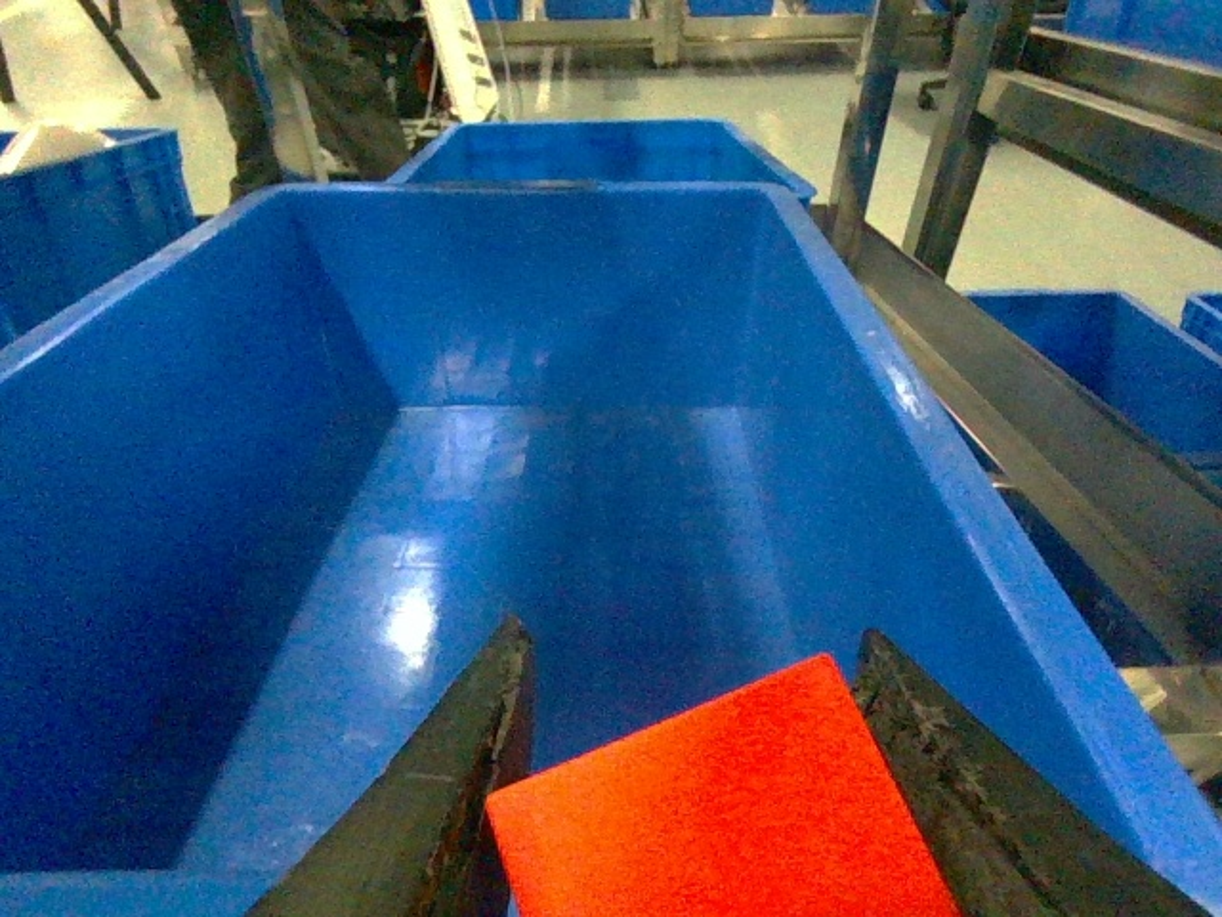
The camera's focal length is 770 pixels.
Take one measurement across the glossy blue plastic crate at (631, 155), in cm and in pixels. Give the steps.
True size ≈ 35.6 cm
Endpoints: (430, 145), (781, 163)
Size in the image = √((781 − 430)² + (163 − 145)²) = 351 px
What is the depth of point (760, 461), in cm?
50.4
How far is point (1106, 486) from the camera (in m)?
0.524
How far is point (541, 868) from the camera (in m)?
0.069
